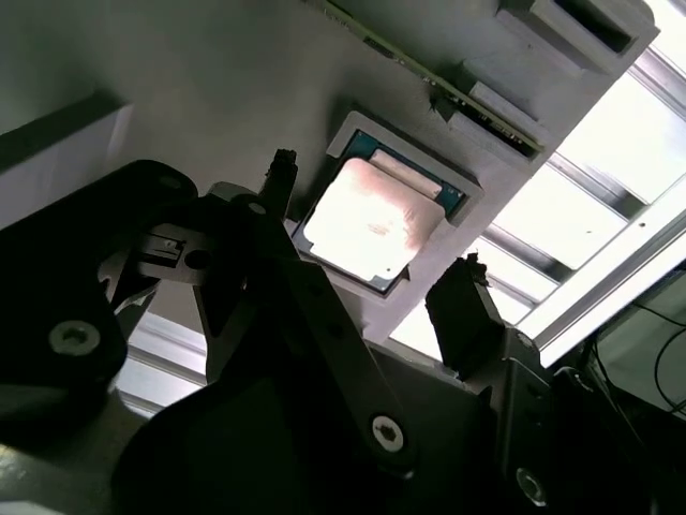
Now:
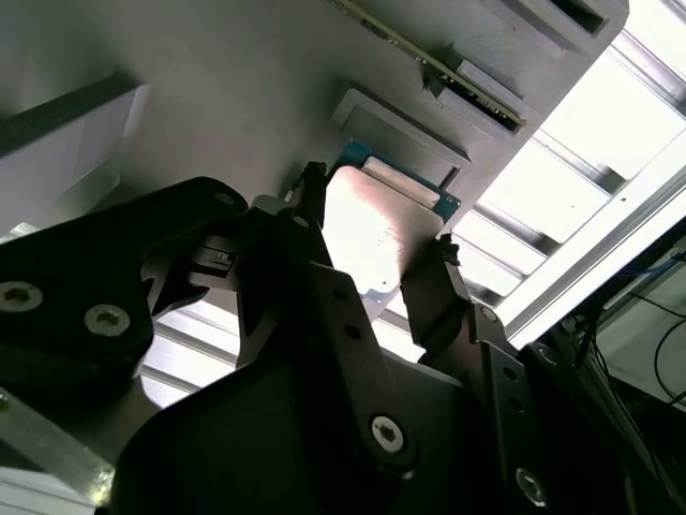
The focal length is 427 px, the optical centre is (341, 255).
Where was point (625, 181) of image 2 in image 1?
[644, 206]
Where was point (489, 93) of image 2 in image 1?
[503, 117]
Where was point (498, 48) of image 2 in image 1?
[512, 67]
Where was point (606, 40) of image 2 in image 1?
[631, 59]
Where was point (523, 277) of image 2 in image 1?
[534, 305]
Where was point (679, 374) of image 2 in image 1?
[679, 384]
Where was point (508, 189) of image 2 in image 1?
[520, 214]
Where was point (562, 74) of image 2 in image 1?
[580, 95]
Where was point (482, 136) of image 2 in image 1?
[495, 162]
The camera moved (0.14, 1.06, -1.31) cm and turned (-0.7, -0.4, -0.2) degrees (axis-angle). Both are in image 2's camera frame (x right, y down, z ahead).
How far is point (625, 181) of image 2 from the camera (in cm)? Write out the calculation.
Match in image 1: (644, 206)
Lens distortion: small
With the camera's turn undone = (644, 206) rotated by (0.7, 0.4, 0.2) degrees = (649, 202)
Disparity in x = 649 - 625 = 24 px
Pixels from centre = 649 - 341 = 308 px
Depth = (focal length * move right - pixels from centre * move ahead) / disparity = (427 * 0.14 - 308 * (-1.31)) / 24 = (59.78 - (-403.48)) / 24 = 463.26 / 24 = 19.3 cm
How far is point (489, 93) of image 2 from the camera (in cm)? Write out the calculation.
Match in image 1: (503, 117)
Lens distortion: small
With the camera's turn undone = (503, 117) rotated by (0.7, 0.4, 0.2) degrees = (508, 111)
Disparity in x = 508 - 489 = 19 px
Pixels from centre = 508 - 341 = 167 px
Depth = (focal length * move right - pixels from centre * move ahead) / disparity = (427 * 0.14 - 167 * (-1.31)) / 19 = (59.78 - (-218.77)) / 19 = 278.55 / 19 = 14.7 cm
